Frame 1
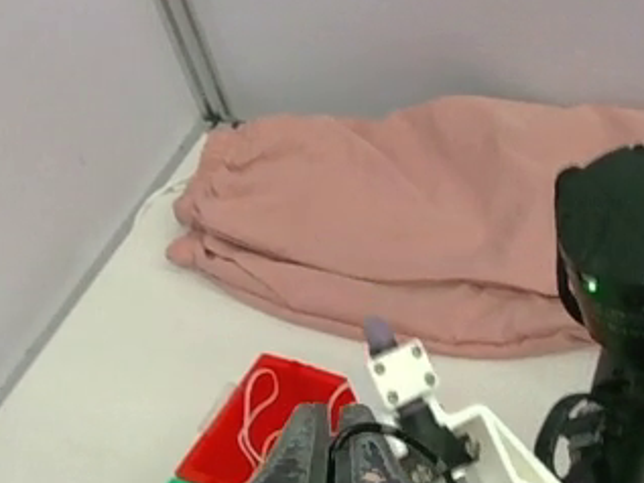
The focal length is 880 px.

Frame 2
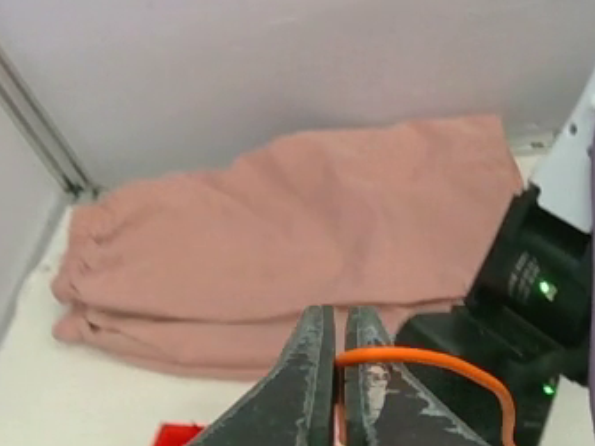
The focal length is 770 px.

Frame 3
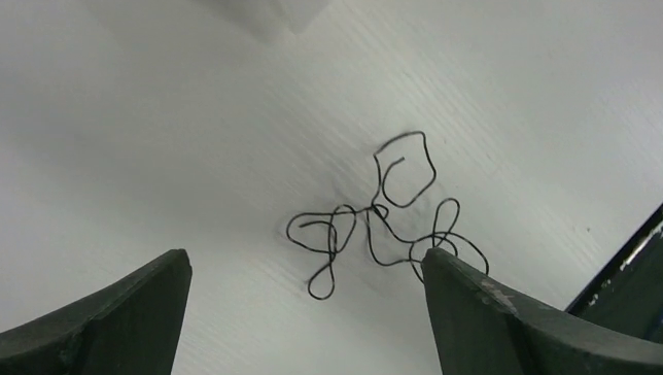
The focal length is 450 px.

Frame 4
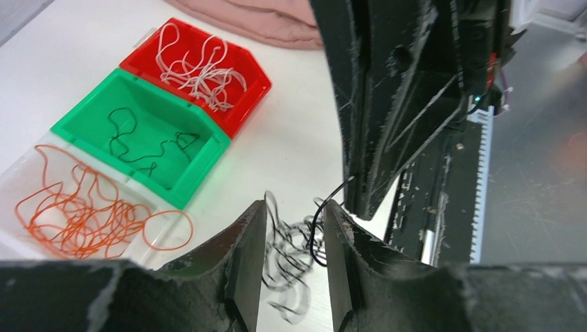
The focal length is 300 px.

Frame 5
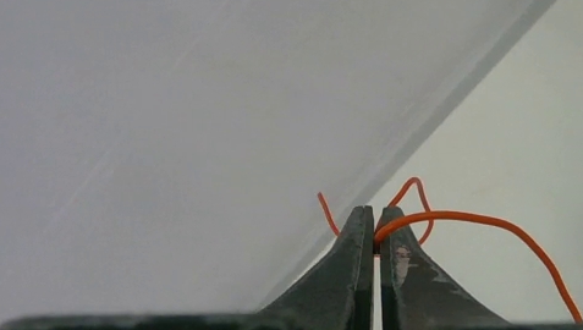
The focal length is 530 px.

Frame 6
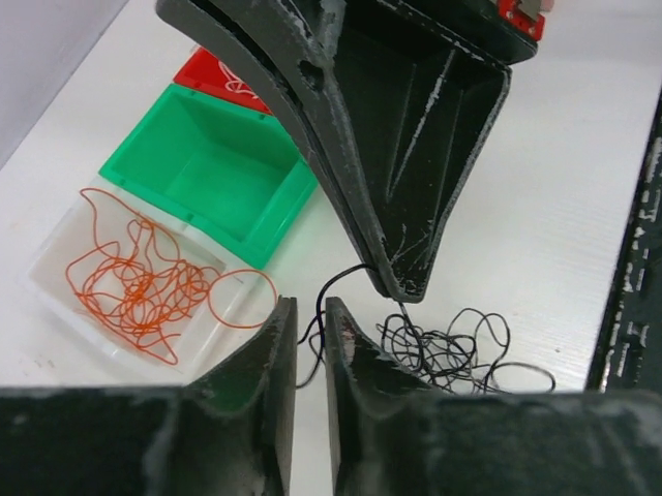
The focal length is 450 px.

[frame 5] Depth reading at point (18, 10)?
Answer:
346 millimeters.
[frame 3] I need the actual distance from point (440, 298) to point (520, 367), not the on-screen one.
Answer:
50 millimeters.
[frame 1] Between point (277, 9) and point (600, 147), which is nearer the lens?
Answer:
Point (600, 147).
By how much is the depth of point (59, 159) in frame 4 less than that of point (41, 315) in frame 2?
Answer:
519 millimeters.
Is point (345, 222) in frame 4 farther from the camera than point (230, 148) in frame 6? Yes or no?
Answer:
No.
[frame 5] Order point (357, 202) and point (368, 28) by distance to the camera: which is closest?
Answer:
Point (368, 28).
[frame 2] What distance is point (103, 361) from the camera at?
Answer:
810 millimeters.
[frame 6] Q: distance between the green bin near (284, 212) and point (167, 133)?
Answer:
161 millimeters.
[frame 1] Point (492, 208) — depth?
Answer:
833 millimeters.
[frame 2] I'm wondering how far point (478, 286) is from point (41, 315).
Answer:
615 millimeters.
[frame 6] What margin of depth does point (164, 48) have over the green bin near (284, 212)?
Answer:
196 millimeters.
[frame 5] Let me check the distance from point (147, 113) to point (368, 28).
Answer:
188 millimeters.
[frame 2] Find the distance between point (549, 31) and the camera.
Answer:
795 millimeters.
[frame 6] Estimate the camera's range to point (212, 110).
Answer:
428 millimeters.
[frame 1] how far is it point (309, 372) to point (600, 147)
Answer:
398 millimeters.
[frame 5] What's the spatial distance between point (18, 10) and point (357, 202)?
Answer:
339 millimeters.
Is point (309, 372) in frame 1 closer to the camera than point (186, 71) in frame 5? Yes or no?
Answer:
No.
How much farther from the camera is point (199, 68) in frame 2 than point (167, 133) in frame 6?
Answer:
452 millimeters.
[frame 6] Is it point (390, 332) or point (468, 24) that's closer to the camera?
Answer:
Point (468, 24).
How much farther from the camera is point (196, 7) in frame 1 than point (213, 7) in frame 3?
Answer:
813 millimeters.
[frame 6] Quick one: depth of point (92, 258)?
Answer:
427 millimeters.
